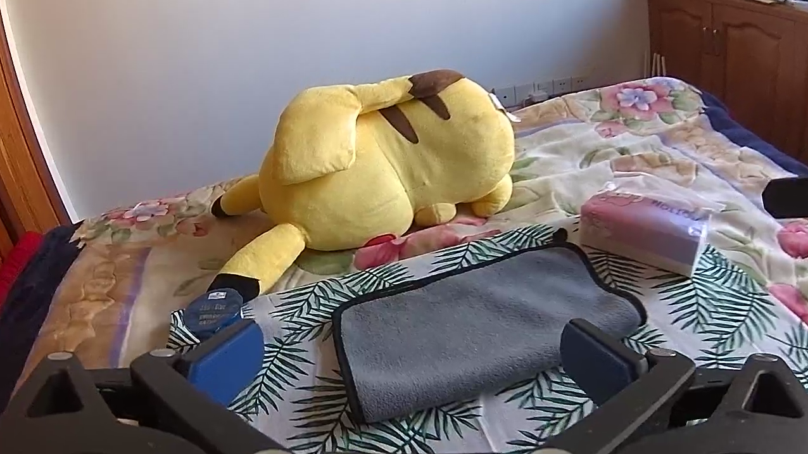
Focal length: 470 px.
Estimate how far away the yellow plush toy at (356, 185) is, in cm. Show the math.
Real size ≈ 22.9 cm
Endpoints: (322, 86), (376, 243)
Apparent size = √((376 - 322)² + (243 - 86)²) = 166 px
Distance = focal length · real size / apparent size = 470 · 22.9 / 166 = 64.8 cm
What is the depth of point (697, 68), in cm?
145.6
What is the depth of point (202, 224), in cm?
76.2
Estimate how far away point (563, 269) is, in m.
0.50
